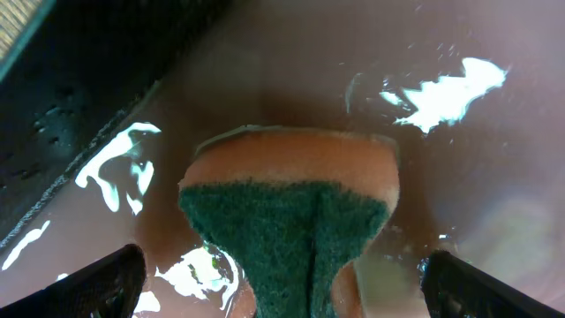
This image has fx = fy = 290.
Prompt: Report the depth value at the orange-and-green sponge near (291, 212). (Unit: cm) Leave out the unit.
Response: 7.3

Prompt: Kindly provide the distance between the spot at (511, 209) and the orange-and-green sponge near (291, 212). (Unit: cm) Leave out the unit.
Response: 7.4

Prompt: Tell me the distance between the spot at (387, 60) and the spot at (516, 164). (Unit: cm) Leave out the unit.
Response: 5.2

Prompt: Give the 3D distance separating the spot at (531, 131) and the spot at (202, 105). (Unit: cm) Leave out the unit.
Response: 9.4

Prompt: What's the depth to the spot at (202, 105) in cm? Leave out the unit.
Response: 8.1

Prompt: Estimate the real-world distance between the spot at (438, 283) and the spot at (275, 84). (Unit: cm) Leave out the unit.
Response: 7.6

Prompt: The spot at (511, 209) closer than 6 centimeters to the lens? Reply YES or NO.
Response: NO.

